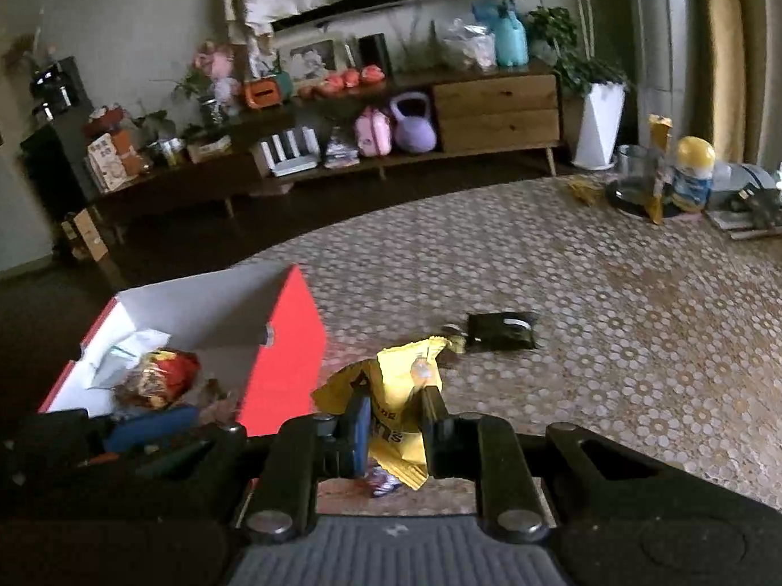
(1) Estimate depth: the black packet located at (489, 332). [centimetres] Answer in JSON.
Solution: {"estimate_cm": 41.9}
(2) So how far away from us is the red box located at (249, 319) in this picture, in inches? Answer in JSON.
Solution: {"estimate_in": 19.1}
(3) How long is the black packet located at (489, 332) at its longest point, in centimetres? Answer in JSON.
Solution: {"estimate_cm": 6.8}
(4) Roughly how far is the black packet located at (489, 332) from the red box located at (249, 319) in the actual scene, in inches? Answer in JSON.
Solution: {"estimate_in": 10.8}
